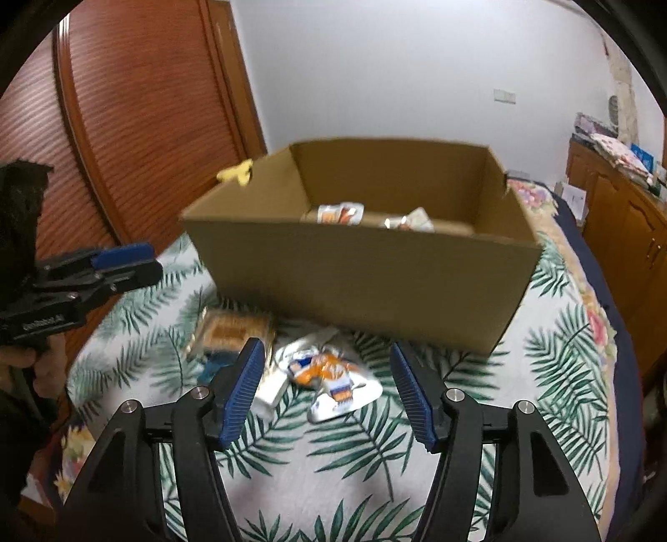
The estimated depth of the point at (x=242, y=195) from the camera is 29.8 cm.
A straight line from the point at (x=182, y=300) to the point at (x=242, y=195) would be 16.5 cm long.
The camera sees the point at (x=348, y=109) at a depth of 162.4 cm.
Along the camera's viewing axis, the point at (x=271, y=275) is 22.3 cm out.
